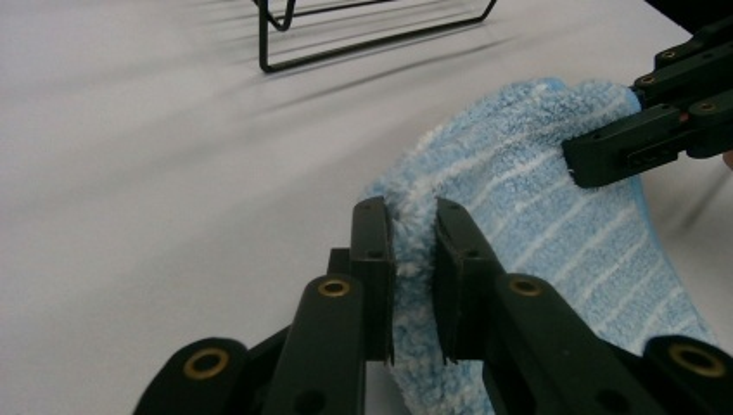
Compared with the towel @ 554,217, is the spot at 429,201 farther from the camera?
no
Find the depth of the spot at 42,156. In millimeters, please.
149 millimeters
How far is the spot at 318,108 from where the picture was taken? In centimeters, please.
20.3 centimeters
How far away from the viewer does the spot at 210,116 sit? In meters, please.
0.181 meters
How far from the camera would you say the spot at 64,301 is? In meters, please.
0.124 meters
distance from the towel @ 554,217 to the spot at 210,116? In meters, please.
0.162 meters
